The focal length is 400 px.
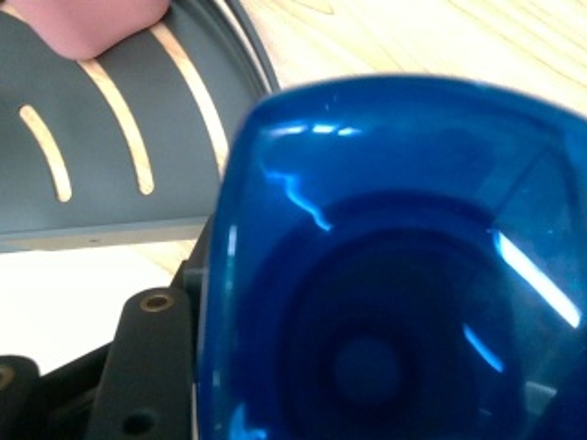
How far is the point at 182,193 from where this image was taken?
193 mm

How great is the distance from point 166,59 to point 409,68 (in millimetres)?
128

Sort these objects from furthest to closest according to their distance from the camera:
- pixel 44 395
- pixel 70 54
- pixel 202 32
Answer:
pixel 202 32
pixel 70 54
pixel 44 395

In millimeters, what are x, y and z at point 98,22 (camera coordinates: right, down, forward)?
(-90, -90, 178)

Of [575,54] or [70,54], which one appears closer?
[70,54]

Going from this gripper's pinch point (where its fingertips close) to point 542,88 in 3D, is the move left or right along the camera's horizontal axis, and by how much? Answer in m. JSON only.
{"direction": "right", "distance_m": 0.127}

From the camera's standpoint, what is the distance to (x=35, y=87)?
19.8 centimetres

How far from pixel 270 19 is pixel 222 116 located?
61 mm

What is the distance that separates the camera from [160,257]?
0.620ft

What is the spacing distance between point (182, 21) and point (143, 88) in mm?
43

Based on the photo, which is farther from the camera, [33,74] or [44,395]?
[33,74]

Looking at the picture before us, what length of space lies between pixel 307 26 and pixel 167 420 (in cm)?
21.0

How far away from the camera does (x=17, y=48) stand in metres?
0.201

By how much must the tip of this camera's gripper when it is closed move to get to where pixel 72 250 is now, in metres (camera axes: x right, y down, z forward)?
(-0.111, 0.008, 0.075)

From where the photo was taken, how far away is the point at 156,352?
62 millimetres

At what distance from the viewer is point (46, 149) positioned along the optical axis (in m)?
0.193

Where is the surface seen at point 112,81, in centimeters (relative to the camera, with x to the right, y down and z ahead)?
(-9.3, -7.1, 20.1)

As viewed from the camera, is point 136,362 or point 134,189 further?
point 134,189

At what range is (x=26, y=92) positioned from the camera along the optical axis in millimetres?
197

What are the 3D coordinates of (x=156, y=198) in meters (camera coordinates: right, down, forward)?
(-0.067, -0.010, 0.192)

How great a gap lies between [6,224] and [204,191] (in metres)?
0.097

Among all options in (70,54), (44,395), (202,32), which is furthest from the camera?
(202,32)

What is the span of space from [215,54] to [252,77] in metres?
0.025

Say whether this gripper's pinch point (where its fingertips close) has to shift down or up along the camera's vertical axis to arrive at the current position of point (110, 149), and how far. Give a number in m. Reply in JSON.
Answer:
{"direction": "up", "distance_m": 0.042}

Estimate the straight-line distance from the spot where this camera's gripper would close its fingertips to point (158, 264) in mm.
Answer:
104

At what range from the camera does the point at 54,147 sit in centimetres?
19.3

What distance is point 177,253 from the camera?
0.190 meters
